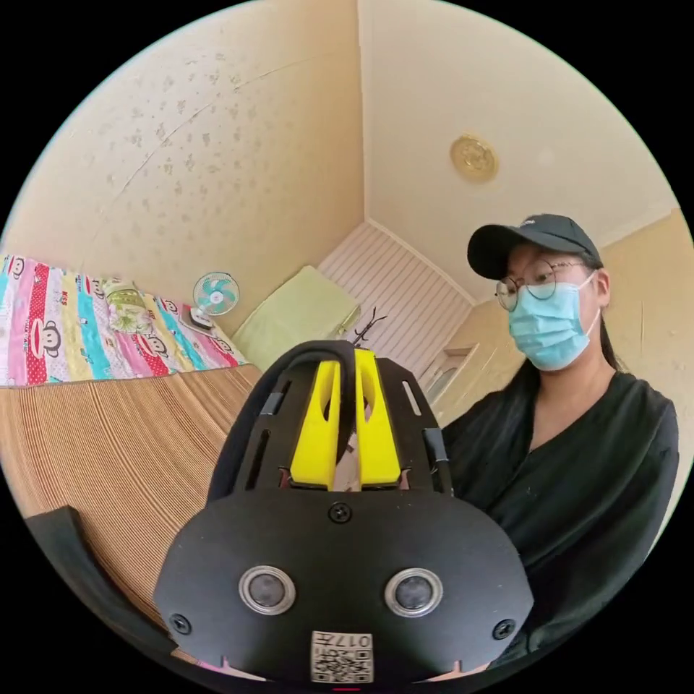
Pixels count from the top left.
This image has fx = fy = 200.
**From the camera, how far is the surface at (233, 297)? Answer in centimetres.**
140 cm

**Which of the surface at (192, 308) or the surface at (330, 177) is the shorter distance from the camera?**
the surface at (192, 308)

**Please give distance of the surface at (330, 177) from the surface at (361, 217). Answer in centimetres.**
119 cm

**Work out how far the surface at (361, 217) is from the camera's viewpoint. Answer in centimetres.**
265 cm

